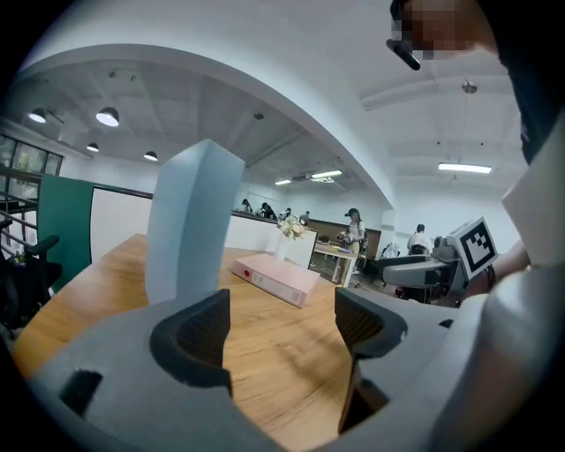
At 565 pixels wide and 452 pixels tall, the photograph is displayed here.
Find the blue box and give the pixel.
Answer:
[191,221]

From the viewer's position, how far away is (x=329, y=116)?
1300mm

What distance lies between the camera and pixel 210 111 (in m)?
2.751

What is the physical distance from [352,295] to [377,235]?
497.2 centimetres

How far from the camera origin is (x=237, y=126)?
3384 mm

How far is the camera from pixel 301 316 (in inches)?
13.41

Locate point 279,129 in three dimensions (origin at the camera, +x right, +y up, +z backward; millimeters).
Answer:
(-76, 2618, -3249)

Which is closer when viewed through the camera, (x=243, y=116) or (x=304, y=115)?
(x=304, y=115)

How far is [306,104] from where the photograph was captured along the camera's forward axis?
109.1 centimetres

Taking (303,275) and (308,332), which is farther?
(303,275)

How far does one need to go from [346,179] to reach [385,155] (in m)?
2.409

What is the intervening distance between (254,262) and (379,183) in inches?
116.23

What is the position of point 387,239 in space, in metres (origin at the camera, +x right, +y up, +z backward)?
(3.310, -0.515, -3.505)

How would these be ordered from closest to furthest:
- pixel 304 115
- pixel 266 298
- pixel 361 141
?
pixel 266 298, pixel 304 115, pixel 361 141

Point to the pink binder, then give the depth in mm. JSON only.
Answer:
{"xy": [277, 275], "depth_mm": 466}

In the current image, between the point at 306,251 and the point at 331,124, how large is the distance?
1.521 m

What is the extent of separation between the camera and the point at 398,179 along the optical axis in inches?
133.61

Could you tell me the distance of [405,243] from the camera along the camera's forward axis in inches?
123.36

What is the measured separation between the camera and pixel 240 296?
375 mm
